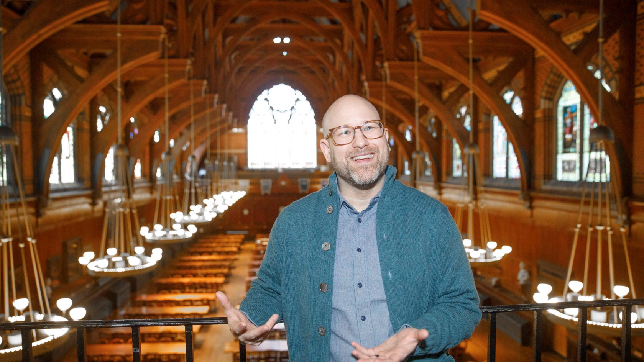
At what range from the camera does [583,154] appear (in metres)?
7.70

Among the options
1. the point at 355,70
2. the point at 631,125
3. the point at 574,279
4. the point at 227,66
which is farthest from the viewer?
the point at 227,66

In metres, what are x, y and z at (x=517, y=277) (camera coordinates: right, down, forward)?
(3.94, 1.95, 9.43)

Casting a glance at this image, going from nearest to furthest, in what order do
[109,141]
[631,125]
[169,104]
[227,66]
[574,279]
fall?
1. [631,125]
2. [574,279]
3. [109,141]
4. [169,104]
5. [227,66]

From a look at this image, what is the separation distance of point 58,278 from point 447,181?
9758mm

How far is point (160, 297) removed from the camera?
10.2 m

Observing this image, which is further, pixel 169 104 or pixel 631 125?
pixel 169 104

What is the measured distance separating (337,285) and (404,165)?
16.3 meters

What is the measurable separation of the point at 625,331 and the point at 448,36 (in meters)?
5.94

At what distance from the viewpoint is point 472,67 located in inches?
295

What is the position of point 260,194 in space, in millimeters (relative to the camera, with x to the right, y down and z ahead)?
(-3079, 695, 23609)

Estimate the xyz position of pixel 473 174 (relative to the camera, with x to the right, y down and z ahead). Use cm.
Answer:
(354, -14, 1094)

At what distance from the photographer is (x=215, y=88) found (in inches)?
574

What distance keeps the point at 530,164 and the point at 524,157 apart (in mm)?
233

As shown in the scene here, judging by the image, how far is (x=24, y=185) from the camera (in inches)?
313

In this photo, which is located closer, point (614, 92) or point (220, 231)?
point (614, 92)

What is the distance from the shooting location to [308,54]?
22438 mm

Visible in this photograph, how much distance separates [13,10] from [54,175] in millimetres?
3523

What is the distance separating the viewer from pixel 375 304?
64.0 inches

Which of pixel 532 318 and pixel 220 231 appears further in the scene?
pixel 220 231

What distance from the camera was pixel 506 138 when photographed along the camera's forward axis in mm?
10336

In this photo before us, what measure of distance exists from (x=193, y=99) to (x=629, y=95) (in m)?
9.02

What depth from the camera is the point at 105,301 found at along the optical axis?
33.6 ft
